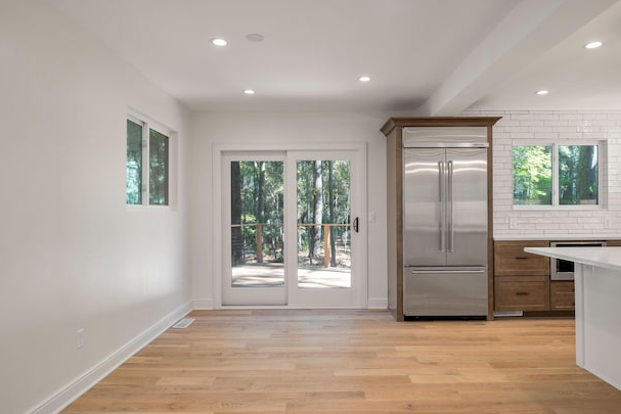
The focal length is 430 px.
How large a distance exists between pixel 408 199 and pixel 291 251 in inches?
63.3

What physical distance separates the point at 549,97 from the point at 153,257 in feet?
14.6

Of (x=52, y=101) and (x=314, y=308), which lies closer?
(x=52, y=101)

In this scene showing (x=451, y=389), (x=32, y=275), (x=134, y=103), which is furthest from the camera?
(x=134, y=103)

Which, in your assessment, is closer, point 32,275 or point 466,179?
point 32,275

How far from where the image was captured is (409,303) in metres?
4.61

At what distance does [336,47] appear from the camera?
329 cm

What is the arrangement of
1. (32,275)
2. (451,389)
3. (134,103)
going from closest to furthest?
(32,275), (451,389), (134,103)

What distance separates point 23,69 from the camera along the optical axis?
2.32 m

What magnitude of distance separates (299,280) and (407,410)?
115 inches

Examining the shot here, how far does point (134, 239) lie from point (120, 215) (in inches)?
13.5

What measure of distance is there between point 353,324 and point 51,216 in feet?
9.92

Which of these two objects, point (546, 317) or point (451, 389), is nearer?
point (451, 389)

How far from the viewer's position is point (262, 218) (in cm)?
536

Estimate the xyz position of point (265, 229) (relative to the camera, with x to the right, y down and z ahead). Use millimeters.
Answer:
(-564, 282, 5363)

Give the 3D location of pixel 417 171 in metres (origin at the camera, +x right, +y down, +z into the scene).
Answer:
(1.16, -0.39, 4.62)

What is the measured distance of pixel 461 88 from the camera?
3679mm

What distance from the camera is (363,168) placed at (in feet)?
17.3

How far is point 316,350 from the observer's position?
3646mm

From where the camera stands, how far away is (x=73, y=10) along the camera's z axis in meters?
2.68

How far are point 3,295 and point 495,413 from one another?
2.77 m

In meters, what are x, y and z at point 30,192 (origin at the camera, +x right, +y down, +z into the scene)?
(-1.54, -0.08, 2.37)

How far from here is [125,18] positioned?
281cm
